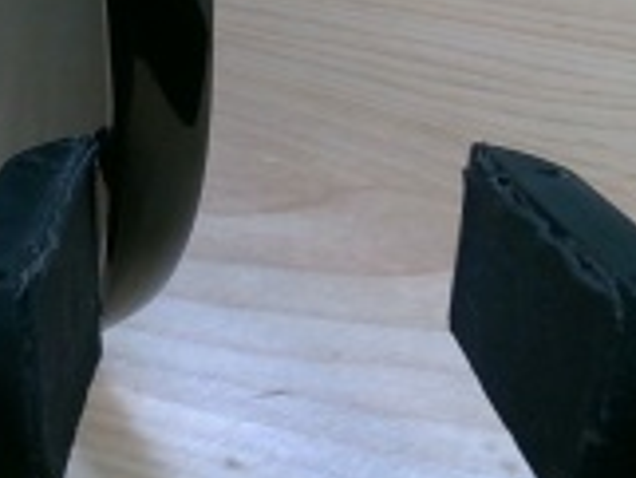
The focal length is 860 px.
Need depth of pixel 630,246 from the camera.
The depth of pixel 630,246 is 8.4cm.
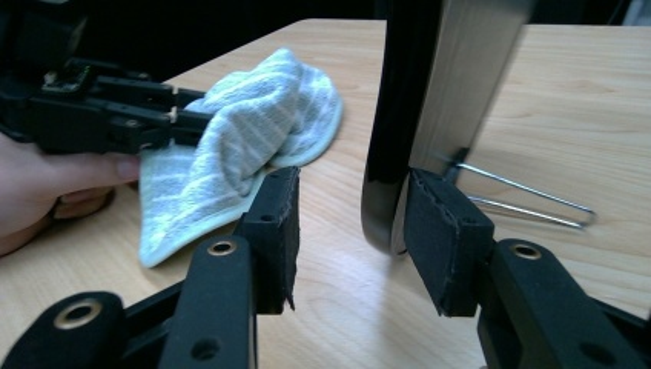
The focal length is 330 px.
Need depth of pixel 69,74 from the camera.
The depth of pixel 69,74 is 20.2cm.
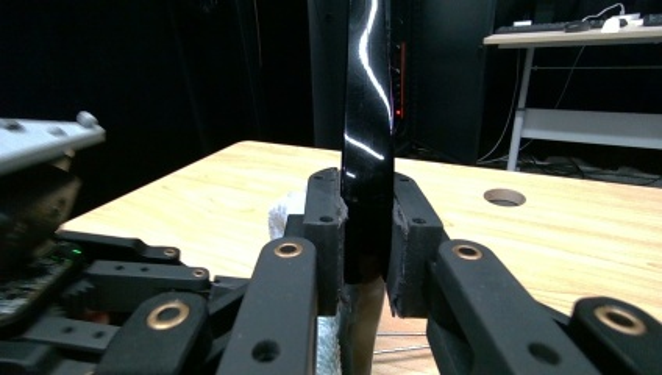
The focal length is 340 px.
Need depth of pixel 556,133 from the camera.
The depth of pixel 556,133 is 159.9cm.
